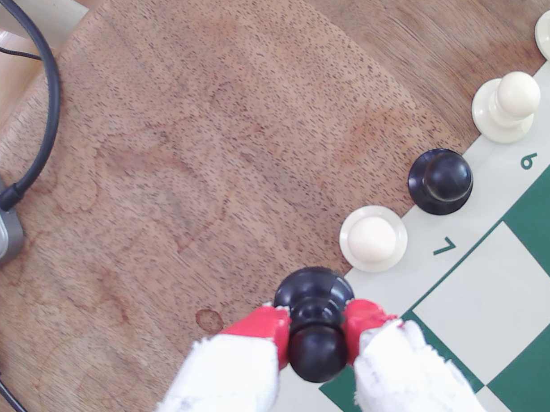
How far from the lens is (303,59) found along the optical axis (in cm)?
15.4

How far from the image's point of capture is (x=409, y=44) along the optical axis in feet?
0.490

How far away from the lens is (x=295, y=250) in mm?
158

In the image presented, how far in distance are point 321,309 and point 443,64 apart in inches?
3.24

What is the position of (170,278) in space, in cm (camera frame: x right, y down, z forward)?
(-3.2, 2.2, 16.4)

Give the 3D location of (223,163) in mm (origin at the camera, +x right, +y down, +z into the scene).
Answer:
(-15, -12, 159)

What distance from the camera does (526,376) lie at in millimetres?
150

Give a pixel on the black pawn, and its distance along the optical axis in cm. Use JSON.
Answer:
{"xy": [313, 321], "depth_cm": 10.8}

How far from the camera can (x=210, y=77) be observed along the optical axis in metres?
0.158

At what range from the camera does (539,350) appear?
0.149 m

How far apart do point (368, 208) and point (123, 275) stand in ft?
0.255

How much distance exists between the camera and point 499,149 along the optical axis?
0.147 m

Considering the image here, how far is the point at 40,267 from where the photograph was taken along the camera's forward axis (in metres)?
0.171

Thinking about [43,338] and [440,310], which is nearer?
[440,310]

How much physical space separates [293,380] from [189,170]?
0.230 feet

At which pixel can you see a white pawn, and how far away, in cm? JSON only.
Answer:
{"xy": [373, 238], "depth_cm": 14.6}

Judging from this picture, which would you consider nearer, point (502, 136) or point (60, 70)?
point (502, 136)

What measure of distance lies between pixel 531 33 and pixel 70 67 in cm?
14.6
